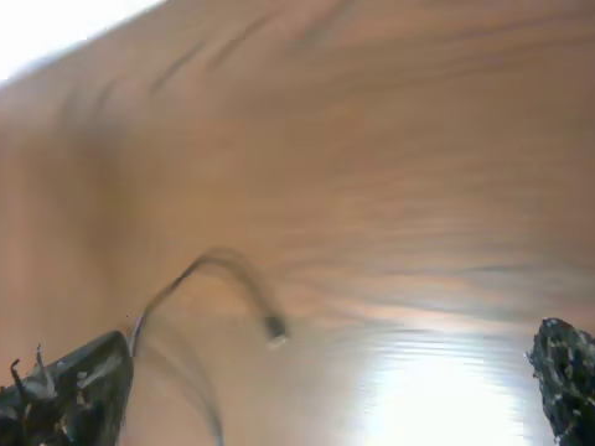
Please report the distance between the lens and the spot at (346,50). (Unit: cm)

The camera is 33.4 cm from the spot at (346,50).

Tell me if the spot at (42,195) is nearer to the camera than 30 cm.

No

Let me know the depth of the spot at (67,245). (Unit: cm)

Around 59.1 cm.

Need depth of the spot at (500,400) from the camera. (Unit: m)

It's about 0.283 m away.

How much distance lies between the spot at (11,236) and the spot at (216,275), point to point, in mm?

Estimated: 458 mm.

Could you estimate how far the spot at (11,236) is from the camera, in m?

The depth is 0.682 m.

